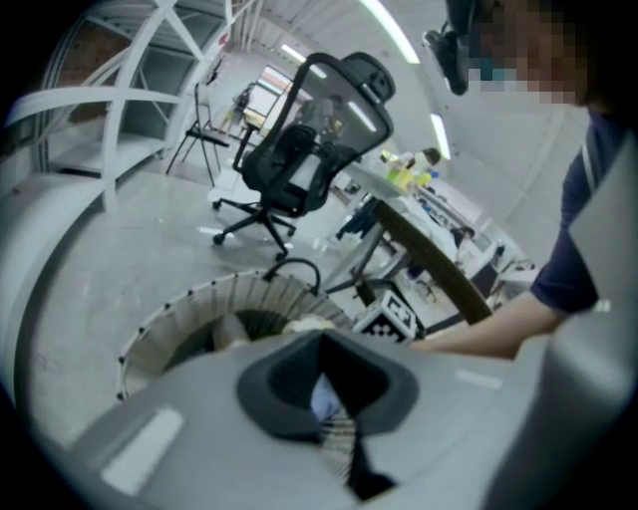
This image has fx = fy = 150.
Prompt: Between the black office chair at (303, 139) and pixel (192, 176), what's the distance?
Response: Best guess: 115.2 cm.

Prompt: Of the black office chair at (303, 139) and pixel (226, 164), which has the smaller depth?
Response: The black office chair at (303, 139), I think.

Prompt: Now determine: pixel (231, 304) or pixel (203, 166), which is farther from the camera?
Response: That would be pixel (203, 166).

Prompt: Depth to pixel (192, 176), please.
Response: Around 100.6 cm.

